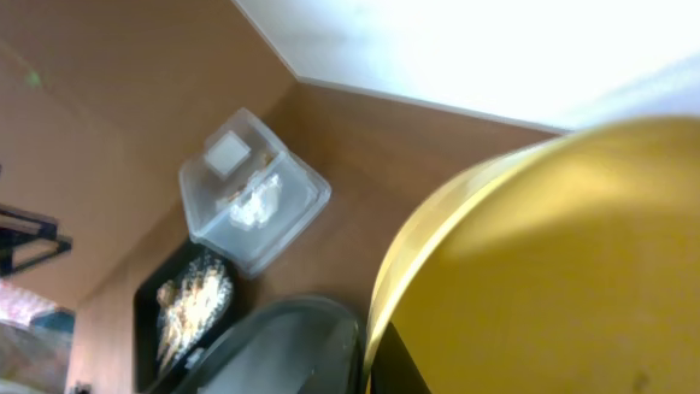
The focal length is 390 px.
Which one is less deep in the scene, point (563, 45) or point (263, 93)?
point (563, 45)
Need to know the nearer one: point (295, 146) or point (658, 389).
point (658, 389)
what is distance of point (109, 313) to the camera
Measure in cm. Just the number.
84.5
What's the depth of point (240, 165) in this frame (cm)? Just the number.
85.4
